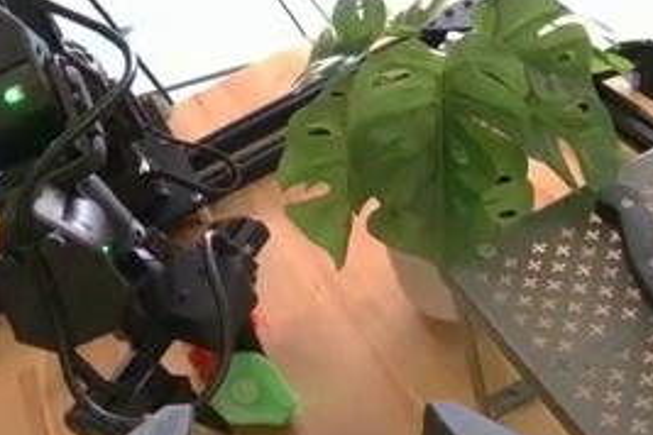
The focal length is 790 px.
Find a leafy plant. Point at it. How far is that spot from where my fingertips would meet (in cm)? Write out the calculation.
Where the fingertips would meet: pixel (323, 430), depth ≈ 10.9 cm
Leafy plant: pixel (429, 123), depth ≈ 37.8 cm
Ahead = object depth − fingertip depth = 37.8 − 10.9 = 26.9 cm
Right of the fingertips ≈ 7.7 cm
Down from the fingertips ≈ -10.1 cm
Total distance = √(ahead² + right² + down²) = √(26.9² + 7.7² + (-10.1)²) = 29.7 cm
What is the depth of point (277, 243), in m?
0.659
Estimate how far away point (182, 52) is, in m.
2.637
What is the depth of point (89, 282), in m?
0.393
